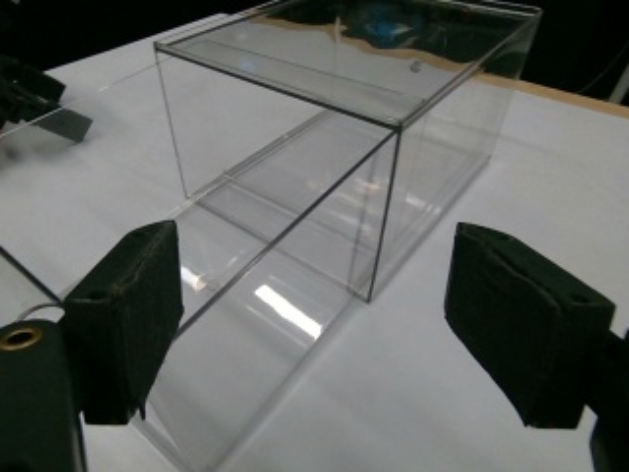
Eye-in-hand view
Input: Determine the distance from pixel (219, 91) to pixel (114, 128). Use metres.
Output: Looks like 0.07 m.
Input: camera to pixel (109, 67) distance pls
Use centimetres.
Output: Approximately 50 cm.
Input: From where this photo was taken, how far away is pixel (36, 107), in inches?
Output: Close to 13 in.
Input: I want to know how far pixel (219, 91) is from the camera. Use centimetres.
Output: Roughly 26 cm from the viewpoint.
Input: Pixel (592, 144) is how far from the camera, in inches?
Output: Around 15 in.
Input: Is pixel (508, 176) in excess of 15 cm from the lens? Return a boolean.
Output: True
